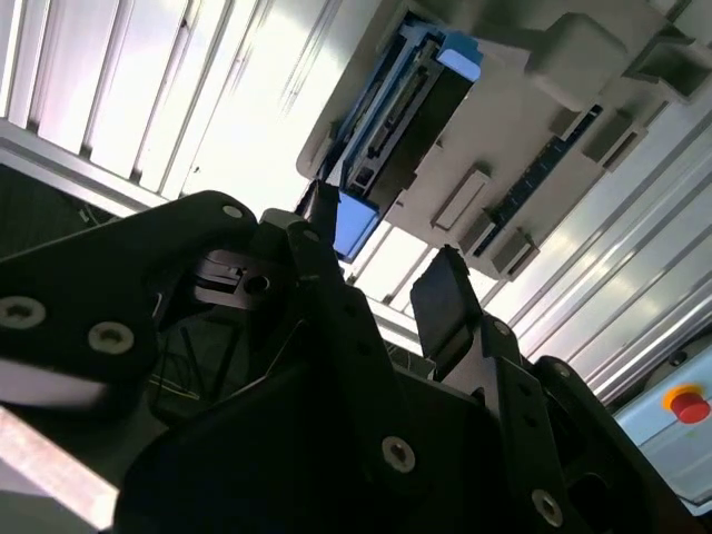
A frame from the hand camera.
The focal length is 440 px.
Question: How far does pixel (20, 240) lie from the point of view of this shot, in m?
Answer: 1.306 m.

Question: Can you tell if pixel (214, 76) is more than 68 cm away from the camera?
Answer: No.

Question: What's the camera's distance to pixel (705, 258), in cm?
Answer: 39.0 cm.

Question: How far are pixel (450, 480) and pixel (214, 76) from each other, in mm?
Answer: 320 mm.

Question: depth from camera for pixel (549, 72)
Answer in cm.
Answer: 17.7 cm.

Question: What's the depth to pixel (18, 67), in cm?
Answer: 31.3 cm.

